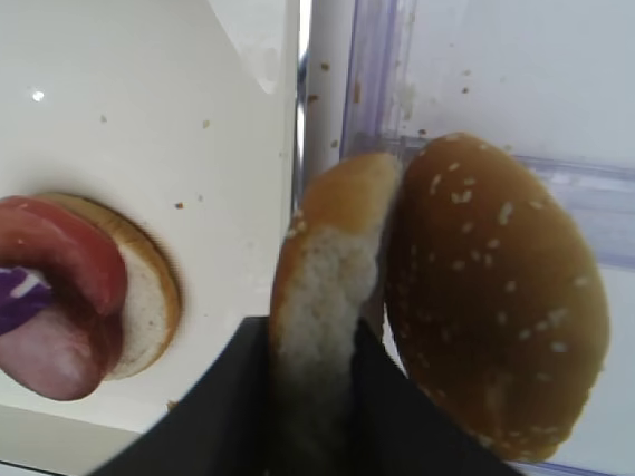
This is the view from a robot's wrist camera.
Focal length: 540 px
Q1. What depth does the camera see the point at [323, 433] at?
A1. 0.090 m

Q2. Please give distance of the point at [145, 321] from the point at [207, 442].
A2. 0.152 m

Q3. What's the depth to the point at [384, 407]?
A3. 0.083 m

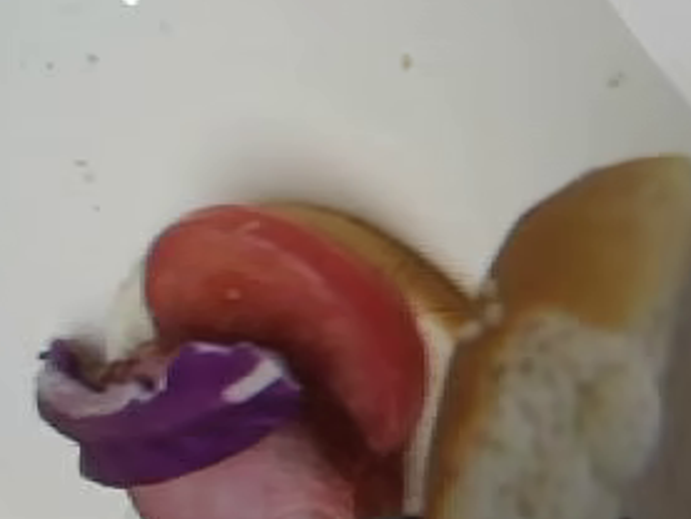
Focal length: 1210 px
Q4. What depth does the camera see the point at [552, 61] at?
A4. 0.204 m

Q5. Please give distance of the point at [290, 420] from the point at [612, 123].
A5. 0.077 m

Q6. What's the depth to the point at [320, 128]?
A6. 0.230 m

